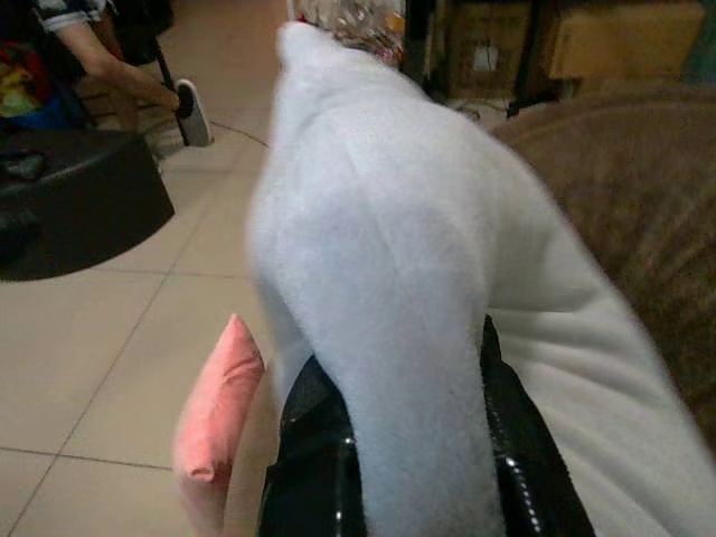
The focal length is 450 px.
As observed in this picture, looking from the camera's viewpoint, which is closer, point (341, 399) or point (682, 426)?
point (341, 399)

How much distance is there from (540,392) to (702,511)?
3.8 cm

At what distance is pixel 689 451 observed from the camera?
0.10m

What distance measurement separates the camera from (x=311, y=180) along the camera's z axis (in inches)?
3.02

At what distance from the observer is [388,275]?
0.06 metres

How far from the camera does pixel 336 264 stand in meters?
0.06

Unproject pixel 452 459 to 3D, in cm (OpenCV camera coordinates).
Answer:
(1.2, 2.4, 5.5)

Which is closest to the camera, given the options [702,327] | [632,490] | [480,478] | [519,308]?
[480,478]

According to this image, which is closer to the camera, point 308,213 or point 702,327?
point 308,213

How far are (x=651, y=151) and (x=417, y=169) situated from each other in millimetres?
570

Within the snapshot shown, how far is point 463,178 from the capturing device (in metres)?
0.08

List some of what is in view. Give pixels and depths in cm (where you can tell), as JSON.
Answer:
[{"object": "person", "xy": [101, 67]}, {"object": "white pillow", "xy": [392, 291], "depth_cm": 6.0}]

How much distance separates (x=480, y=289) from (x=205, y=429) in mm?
641

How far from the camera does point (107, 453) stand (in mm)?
944

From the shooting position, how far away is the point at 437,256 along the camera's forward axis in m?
0.06

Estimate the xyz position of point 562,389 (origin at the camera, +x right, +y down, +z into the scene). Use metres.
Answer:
(0.053, 0.033, 0.117)

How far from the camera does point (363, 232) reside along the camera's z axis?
0.210 feet
